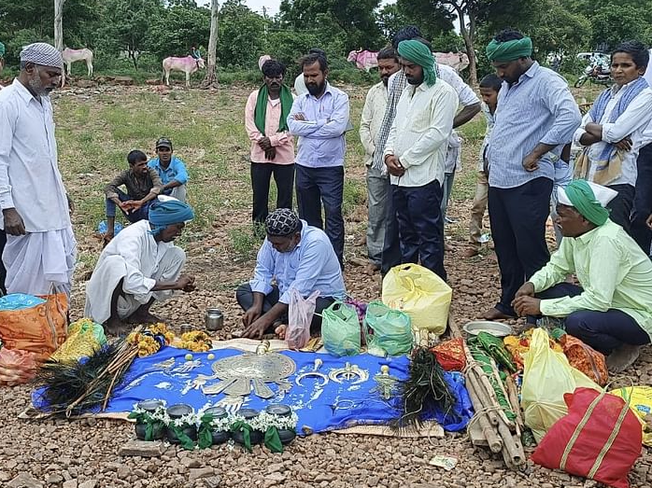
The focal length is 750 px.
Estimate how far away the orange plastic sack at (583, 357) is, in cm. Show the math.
Opposite edges: (559, 341), (608, 375)
True span ~ 32.4 cm
Span in the image = sqrt((608 - 559)**2 + (375 - 341)**2) = 60 px
Depth = focal length * true span / span in the image = 750 * 32.4 / 60 = 405.0 cm
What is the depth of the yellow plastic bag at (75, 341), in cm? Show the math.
Opposite edges: (49, 360), (103, 327)
True span ~ 36.4 cm
Span in the image = sqrt((103 - 49)**2 + (360 - 327)**2) = 63 px
Depth = focal length * true span / span in the image = 750 * 36.4 / 63 = 433.3 cm
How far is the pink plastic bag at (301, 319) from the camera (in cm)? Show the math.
Opposite edges: (296, 289), (289, 349)
True span ~ 37.0 cm
Span in the image = sqrt((296 - 289)**2 + (349 - 289)**2) = 60 px
Depth = focal length * true span / span in the image = 750 * 37.0 / 60 = 462.5 cm
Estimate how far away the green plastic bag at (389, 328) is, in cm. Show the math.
Opposite edges: (381, 301), (381, 355)
True span ~ 31.4 cm
Span in the image = 355 - 301 = 54 px
Depth = focal length * true span / span in the image = 750 * 31.4 / 54 = 436.1 cm
